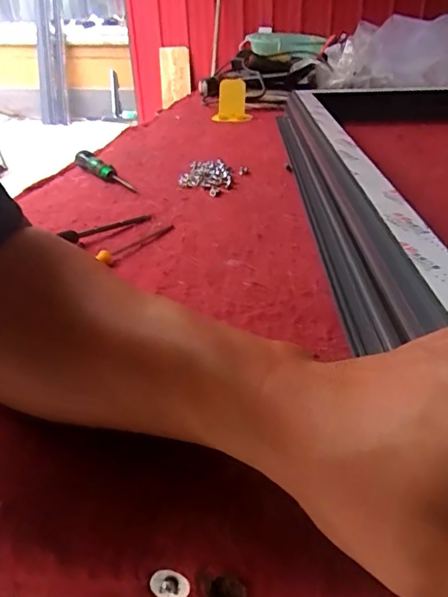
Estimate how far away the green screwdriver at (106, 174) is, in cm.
67.7
